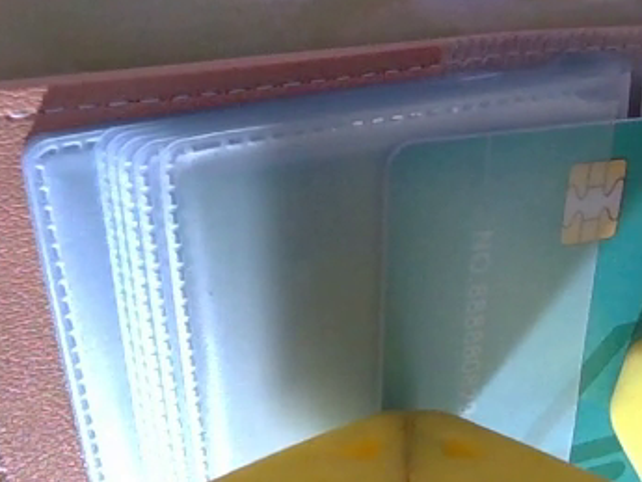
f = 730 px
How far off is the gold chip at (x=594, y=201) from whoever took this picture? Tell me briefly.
Estimated at 8.8 cm.
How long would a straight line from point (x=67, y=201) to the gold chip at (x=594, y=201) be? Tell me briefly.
The distance is about 6.0 cm.
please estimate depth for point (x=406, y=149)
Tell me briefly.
About 7.8 cm from the camera.
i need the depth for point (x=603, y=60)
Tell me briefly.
I'd estimate 8.6 cm.
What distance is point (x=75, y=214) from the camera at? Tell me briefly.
Its depth is about 7.4 cm.
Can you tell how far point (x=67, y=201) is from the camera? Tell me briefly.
Approximately 7.4 cm.
